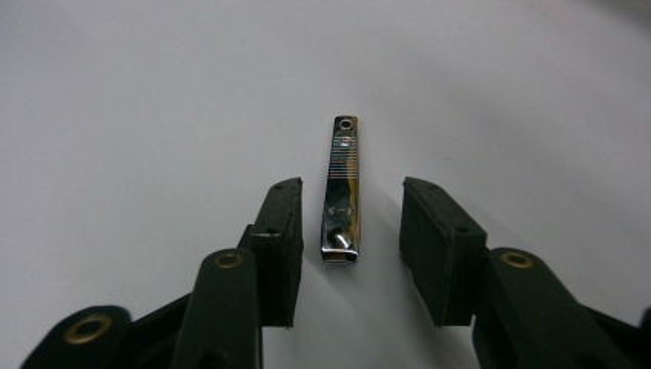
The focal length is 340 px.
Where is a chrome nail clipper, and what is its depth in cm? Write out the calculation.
Pixel: (343, 191)
Edges: (326, 189), (358, 189)
Apparent size = 358 − 326 = 32 px
Actual size ≈ 1.1 cm
Depth = focal length × actual size / apparent size = 340 × 1.1 / 32 = 11.7 cm
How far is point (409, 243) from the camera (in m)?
0.090
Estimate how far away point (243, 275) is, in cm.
6.1
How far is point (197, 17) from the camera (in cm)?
16.4
